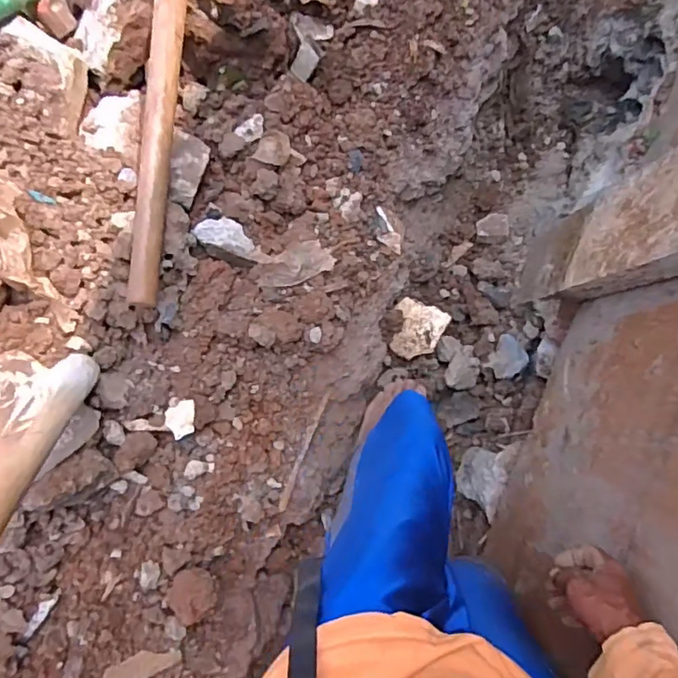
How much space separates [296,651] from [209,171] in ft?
2.52

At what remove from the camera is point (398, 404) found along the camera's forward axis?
757 millimetres

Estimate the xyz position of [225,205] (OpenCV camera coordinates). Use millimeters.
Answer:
(-200, -236, 963)

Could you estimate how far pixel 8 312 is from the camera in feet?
2.56

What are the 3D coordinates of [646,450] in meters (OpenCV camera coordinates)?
(0.381, 0.139, 0.676)

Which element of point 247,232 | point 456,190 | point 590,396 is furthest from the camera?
point 456,190

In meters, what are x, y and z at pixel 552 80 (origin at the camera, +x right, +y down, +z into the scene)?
(0.536, -0.649, 1.370)

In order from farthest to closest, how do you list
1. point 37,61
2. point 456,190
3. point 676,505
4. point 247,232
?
point 456,190
point 247,232
point 37,61
point 676,505

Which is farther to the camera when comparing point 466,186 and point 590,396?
point 466,186

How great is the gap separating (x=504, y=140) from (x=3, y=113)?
1.12m

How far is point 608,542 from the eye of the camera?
0.68 meters

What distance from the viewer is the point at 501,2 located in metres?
1.17

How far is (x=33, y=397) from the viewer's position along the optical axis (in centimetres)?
77.8

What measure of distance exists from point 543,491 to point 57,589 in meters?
0.79

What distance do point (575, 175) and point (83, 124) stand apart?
3.493 feet

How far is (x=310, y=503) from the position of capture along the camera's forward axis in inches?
43.29

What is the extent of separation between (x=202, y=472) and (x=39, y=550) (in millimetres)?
263

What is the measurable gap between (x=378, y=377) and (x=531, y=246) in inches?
20.36

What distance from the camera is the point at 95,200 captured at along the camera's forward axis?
793mm

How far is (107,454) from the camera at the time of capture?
2.844ft

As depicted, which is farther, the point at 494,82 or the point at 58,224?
the point at 494,82

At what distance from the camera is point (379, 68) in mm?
1030

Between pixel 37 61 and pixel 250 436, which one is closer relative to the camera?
pixel 37 61
